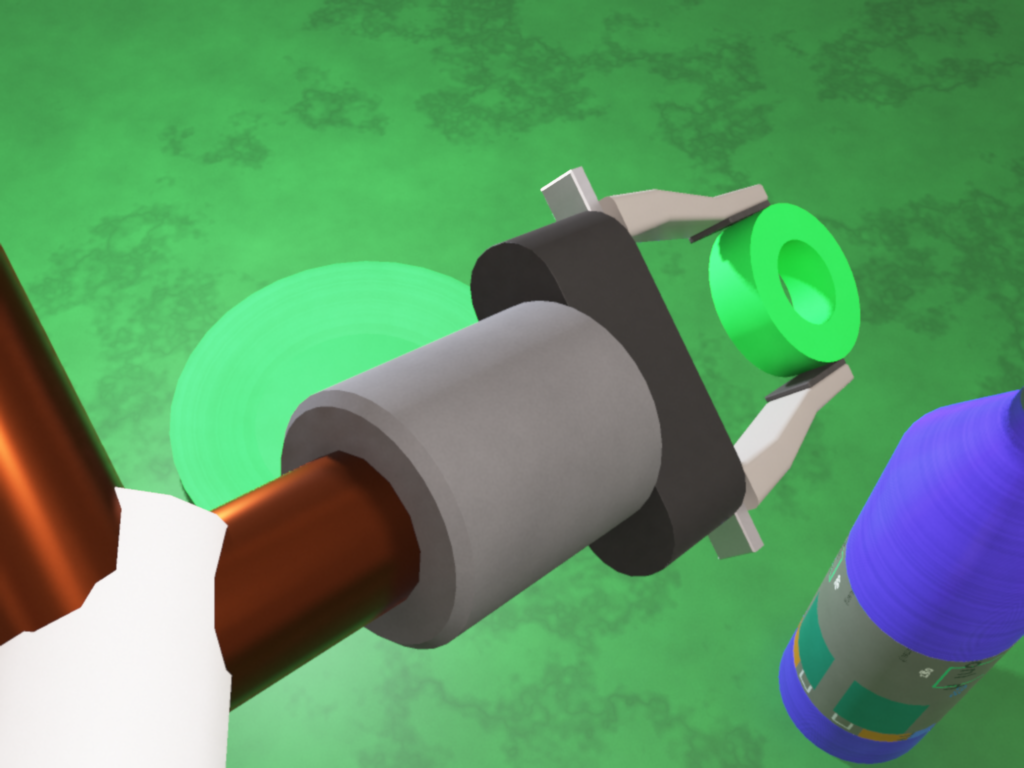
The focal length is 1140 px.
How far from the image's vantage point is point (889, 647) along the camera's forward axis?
52.3 centimetres

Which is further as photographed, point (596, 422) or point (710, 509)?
point (710, 509)

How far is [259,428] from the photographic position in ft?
2.475

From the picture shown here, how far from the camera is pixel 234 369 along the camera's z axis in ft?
2.531

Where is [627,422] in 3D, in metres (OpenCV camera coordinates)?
(0.030, 0.010, 0.292)

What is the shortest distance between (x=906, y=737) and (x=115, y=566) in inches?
19.80

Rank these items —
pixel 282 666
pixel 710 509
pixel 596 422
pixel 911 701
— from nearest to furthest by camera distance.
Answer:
pixel 282 666 < pixel 596 422 < pixel 710 509 < pixel 911 701

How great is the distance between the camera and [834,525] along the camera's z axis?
0.723 metres

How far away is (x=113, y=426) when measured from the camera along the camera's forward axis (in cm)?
75.9

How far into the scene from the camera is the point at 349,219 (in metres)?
0.867

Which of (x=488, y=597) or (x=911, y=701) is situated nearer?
(x=488, y=597)

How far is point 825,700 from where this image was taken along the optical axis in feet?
1.973

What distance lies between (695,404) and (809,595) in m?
0.402

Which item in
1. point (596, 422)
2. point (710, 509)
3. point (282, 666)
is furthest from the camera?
point (710, 509)

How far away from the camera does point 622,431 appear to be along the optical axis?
0.291 metres

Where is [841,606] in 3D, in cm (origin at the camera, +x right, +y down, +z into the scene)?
(15.8, 10.7, 54.6)

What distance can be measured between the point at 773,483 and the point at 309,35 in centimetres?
76.0

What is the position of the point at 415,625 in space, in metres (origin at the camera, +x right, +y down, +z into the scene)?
(-0.023, 0.058, 0.273)

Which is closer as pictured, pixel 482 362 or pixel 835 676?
pixel 482 362

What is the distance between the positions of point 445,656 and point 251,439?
197mm

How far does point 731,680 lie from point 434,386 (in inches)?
17.97

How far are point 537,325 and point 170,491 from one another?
0.496 meters

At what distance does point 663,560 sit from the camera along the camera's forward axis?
12.67 inches
